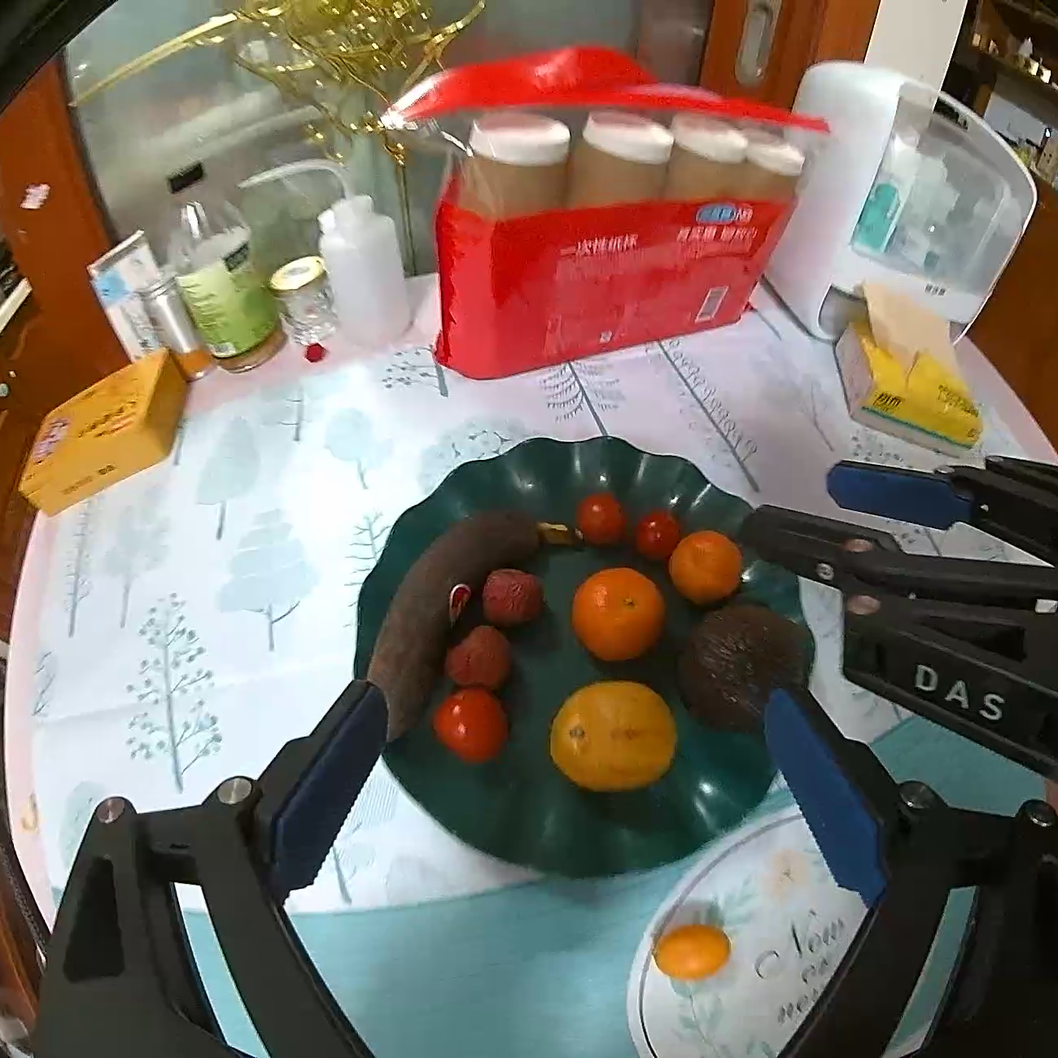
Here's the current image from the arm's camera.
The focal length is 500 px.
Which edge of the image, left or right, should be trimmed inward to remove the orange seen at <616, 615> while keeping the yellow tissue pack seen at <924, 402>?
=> left
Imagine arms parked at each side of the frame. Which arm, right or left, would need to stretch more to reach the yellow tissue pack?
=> left
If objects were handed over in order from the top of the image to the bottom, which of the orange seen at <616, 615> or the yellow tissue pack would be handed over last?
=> the orange
